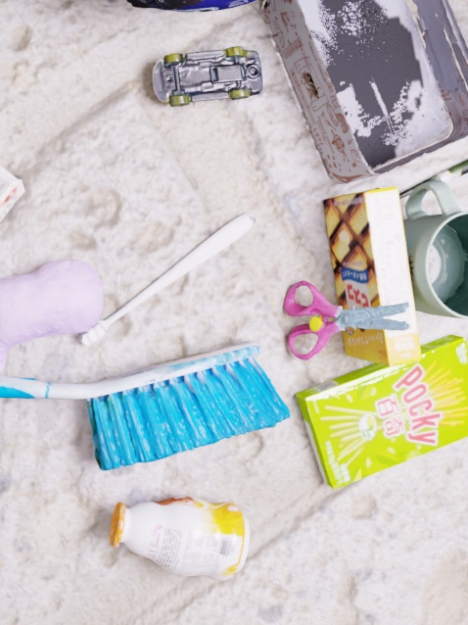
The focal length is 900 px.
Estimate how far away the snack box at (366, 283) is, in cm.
73.7
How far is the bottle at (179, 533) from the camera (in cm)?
72.5
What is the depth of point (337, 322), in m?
0.709
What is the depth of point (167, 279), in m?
0.734
